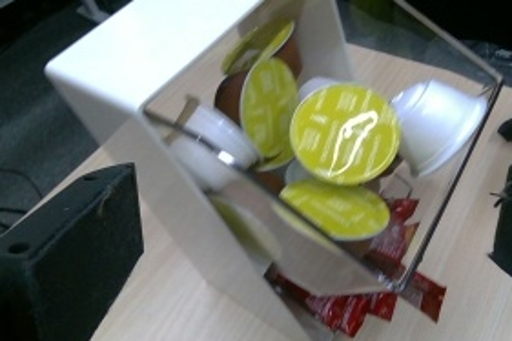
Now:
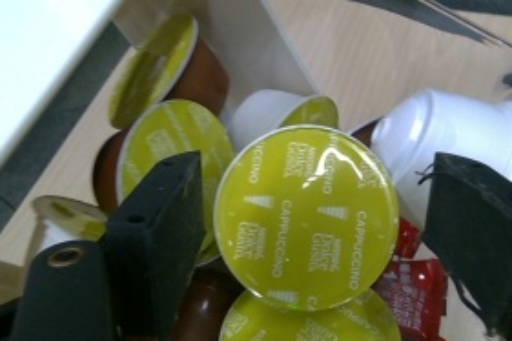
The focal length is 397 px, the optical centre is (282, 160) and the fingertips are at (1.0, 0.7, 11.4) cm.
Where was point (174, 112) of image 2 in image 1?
[275, 65]
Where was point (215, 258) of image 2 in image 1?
[275, 166]
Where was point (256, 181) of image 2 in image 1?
[319, 108]
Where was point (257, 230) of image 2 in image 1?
[315, 135]
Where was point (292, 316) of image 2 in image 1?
[325, 193]
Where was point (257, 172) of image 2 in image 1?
[321, 103]
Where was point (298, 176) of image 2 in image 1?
[344, 110]
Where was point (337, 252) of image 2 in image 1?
[360, 155]
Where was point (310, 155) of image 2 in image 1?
[353, 100]
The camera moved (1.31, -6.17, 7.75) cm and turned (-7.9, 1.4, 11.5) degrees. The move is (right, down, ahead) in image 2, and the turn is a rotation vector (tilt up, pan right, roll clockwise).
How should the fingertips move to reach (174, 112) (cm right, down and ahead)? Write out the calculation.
Same point in image 1: (275, 65)
Lens distortion: small
Without the rotation = (275, 65) rotated by (7.9, -1.4, -11.5) degrees = (240, 9)
Parallax in y = 9 - 112 = -103 px
Pixels from centre = 9 - 160 = -151 px
Depth = (focal length * move down - pixels from centre * move ahead) / parallax = (397 * (-6.17) - (-151) * 7.75) / (-103) = (-2449.49 - (-1170.25)) / (-103) = -1279.24 / (-103) = 12.4 cm
Right of the camera = (x - centre x) * depth / focal length = (174 - 282) * 12.4 / 397 = -3.4 cm
Down from the camera = (y - centre y) * depth / focal length = (112 - 160) * 12.4 / 397 = -1.5 cm
Offset = (right, down, depth) - fingertips = (-3.4, -1.5, 12.4) - (1.0, 0.7, 11.4) = (-4.4, -2.2, 1.0) cm
Between the fingers? no
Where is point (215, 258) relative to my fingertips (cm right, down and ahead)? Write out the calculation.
Same point in image 1: (275, 166)
Lens distortion: small
Without the rotation = (275, 166) rotated by (7.9, -1.4, -11.5) degrees = (261, 114)
Parallax in y = 114 - 258 = -144 px
Pixels from centre = 114 - 160 = -46 px
Depth = (focal length * move down - pixels from centre * move ahead) / parallax = (397 * (-6.17) - (-46) * 7.75) / (-144) = (-2449.49 - (-356.5)) / (-144) = -2092.99 / (-144) = 14.5 cm
Right of the camera = (x - centre x) * depth / focal length = (215 - 282) * 14.5 / 397 = -2.4 cm
Down from the camera = (y - centre y) * depth / focal length = (258 - 160) * 14.5 / 397 = 3.6 cm
Offset = (right, down, depth) - fingertips = (-2.4, 3.6, 14.5) - (1.0, 0.7, 11.4) = (-3.4, 2.9, 3.1) cm
Between the fingers? no
